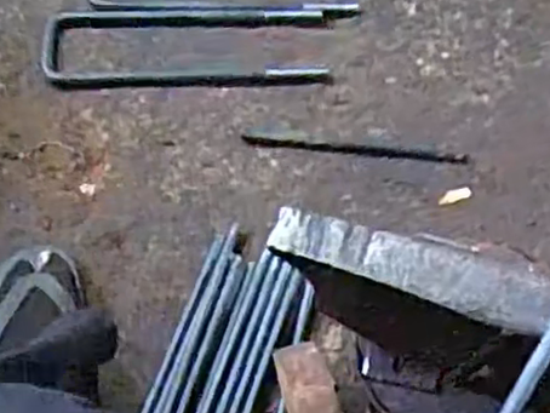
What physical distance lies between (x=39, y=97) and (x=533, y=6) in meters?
0.685

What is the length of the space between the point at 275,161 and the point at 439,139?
0.686 ft

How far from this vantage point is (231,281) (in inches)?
34.99

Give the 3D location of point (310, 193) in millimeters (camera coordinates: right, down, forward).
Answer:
(44, -16, 985)

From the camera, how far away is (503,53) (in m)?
1.092

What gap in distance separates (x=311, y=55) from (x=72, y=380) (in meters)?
0.518

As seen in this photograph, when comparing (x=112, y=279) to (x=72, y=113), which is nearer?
(x=112, y=279)

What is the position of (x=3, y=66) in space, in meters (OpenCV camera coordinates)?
(-0.350, -0.181, 1.054)

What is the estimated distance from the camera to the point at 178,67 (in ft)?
3.502

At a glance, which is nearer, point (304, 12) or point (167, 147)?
point (167, 147)

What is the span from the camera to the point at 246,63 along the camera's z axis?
107.0 centimetres

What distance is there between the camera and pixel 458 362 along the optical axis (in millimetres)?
683

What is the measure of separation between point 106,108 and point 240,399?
413 mm

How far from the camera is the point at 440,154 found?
1008 millimetres

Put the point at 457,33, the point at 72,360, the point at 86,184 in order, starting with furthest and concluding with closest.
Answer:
1. the point at 457,33
2. the point at 86,184
3. the point at 72,360

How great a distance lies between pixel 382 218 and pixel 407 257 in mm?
418

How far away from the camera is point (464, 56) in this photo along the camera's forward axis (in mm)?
1082

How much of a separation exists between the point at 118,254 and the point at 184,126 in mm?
193

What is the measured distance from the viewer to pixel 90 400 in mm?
843

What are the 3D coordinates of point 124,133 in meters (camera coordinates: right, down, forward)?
(-0.187, -0.090, 1.009)

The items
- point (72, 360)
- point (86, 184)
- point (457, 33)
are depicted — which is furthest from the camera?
point (457, 33)

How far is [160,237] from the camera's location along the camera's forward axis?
941mm
